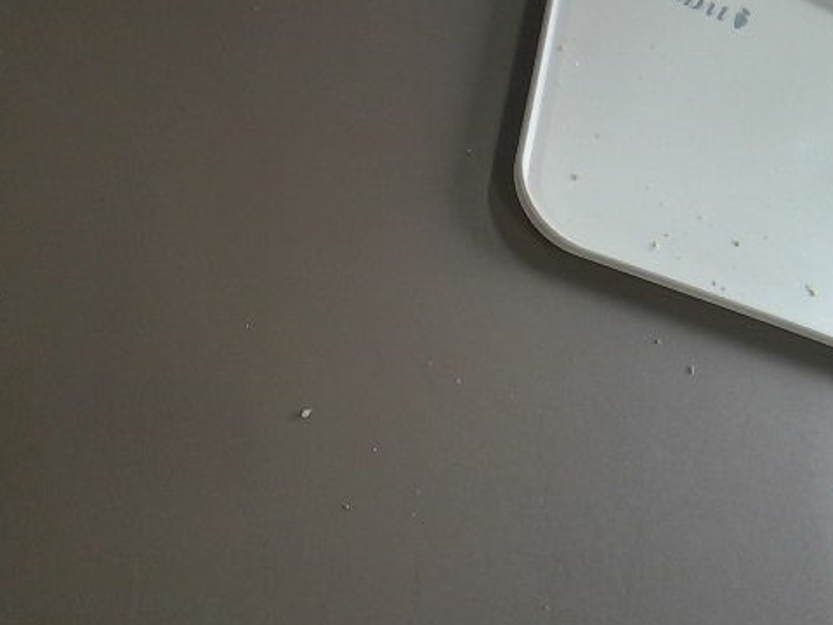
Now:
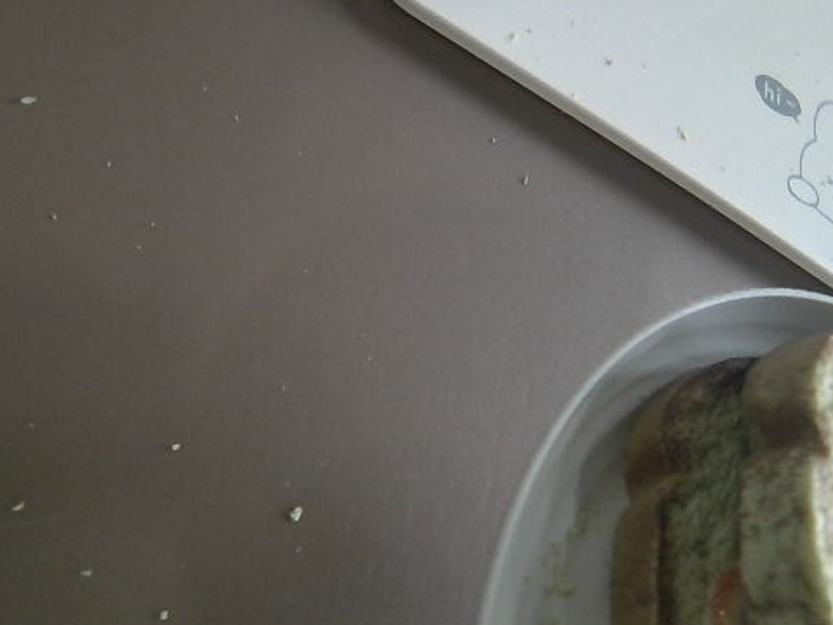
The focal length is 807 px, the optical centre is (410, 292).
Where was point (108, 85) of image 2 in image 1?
[360, 382]
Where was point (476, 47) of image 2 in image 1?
[632, 270]
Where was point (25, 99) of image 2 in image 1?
[304, 412]
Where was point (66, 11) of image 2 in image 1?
[317, 327]
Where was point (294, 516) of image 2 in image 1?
out of view
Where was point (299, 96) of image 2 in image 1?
[501, 348]
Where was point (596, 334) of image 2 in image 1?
[780, 495]
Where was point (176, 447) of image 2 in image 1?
out of view
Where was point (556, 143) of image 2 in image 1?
[709, 329]
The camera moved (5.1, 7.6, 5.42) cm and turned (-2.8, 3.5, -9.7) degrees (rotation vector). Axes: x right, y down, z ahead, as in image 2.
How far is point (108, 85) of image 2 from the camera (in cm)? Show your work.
In image 1: (360, 382)
Lens distortion: small
Corrected for the turn = (360, 382) rotated by (2.8, -3.5, 9.7) degrees = (300, 329)
Shift in y = 329 − 85 = 244 px
Pixels from centre = 329 − 292 = 37 px
Depth = (focal length × move down − pixels from centre × move ahead) / shift = (807 × 7.6 − 37 × 5.42) / 244 = (6133.2 − 200.54) / 244 = 5932.66 / 244 = 24.3 cm
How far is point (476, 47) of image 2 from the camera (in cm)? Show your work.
In image 1: (632, 270)
Lens distortion: small
Corrected for the turn = (632, 270) rotated by (2.8, -3.5, 9.7) degrees = (584, 264)
Shift in y = 264 − 47 = 217 px
Pixels from centre = 264 − 292 = -28 px
Depth = (focal length × move down − pixels from centre × move ahead) / shift = (807 × 7.6 − (-28) × 5.42) / 217 = (6133.2 − (-151.76)) / 217 = 6284.96 / 217 = 29.0 cm
